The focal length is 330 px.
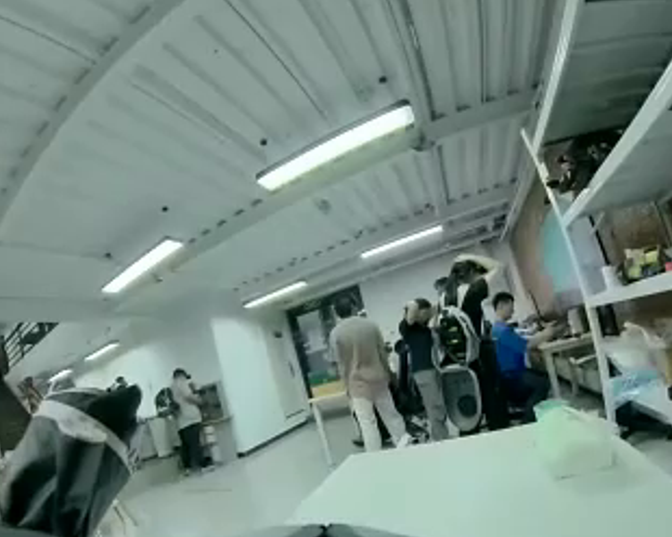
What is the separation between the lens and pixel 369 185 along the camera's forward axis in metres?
3.616

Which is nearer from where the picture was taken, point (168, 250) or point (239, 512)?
point (239, 512)

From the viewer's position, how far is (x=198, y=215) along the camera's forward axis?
10.647ft

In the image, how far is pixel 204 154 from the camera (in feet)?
8.268

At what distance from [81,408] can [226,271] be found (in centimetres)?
474.3

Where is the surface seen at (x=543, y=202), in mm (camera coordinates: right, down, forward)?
(2171, -803, 3291)

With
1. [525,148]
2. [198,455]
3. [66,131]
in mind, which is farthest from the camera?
[198,455]

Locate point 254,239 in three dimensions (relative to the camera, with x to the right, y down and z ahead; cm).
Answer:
(-97.8, -37.4, 403.9)

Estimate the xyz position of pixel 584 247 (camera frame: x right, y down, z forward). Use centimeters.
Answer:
(127.7, -17.7, 152.3)

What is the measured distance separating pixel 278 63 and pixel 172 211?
170.4cm

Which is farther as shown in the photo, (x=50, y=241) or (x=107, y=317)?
(x=107, y=317)

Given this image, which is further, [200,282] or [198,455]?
[200,282]

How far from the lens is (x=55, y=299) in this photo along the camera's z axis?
3604 mm

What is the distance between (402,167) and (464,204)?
1.386 metres

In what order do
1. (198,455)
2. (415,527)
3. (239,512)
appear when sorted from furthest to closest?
(198,455)
(239,512)
(415,527)

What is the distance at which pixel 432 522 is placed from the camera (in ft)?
1.140

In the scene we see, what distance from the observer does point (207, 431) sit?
4.123 m

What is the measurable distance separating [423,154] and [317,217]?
1.408m

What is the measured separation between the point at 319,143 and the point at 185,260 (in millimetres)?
2194

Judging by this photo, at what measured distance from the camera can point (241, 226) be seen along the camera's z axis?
3.387 m

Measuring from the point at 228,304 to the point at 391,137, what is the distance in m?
3.385

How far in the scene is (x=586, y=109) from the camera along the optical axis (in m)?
1.290

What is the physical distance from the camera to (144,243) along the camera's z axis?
3317mm
